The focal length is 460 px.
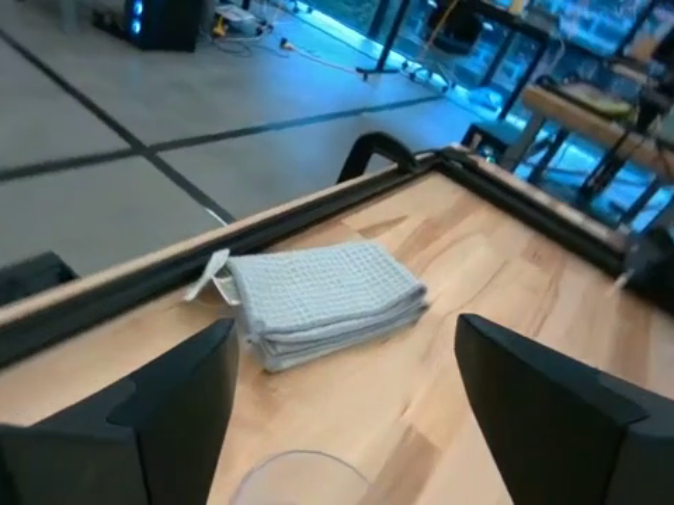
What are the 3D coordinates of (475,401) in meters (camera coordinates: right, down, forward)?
(0.029, 0.032, 0.099)

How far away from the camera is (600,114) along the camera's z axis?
182.3 centimetres

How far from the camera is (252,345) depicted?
0.338m

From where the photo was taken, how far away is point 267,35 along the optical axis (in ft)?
14.432

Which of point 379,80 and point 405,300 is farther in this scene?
point 379,80

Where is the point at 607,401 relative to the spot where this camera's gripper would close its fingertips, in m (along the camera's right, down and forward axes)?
(0.036, 0.001, -0.043)

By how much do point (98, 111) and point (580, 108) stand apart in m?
2.207

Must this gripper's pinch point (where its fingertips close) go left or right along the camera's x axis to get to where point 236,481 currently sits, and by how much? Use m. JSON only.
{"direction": "left", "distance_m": 0.060}

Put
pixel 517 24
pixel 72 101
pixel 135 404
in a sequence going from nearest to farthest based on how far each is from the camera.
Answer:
pixel 135 404
pixel 72 101
pixel 517 24

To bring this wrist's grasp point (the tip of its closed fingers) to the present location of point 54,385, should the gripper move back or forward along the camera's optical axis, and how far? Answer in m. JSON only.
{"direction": "forward", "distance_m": 0.149}

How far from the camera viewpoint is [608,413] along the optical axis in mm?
64

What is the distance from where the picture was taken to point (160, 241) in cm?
164.4

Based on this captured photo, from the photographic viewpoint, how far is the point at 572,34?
3.791 meters

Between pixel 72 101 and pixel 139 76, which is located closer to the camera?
pixel 72 101

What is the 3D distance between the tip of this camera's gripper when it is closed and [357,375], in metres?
0.257

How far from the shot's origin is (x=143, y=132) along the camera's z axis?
2221 mm

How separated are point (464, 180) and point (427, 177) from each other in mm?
67

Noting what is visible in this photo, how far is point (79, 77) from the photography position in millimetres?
2436

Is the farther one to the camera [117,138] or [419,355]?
[117,138]

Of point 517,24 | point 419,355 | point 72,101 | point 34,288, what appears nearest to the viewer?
point 419,355

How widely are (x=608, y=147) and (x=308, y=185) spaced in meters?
1.317

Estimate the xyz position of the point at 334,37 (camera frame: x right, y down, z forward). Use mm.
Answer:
(-34, -2433, 5151)

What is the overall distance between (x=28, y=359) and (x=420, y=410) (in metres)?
0.273

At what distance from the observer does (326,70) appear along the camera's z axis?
4.170 m

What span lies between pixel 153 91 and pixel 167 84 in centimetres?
19.1

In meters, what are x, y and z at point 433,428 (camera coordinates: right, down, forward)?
(0.071, 0.131, 0.342)

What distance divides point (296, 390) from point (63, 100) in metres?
2.474
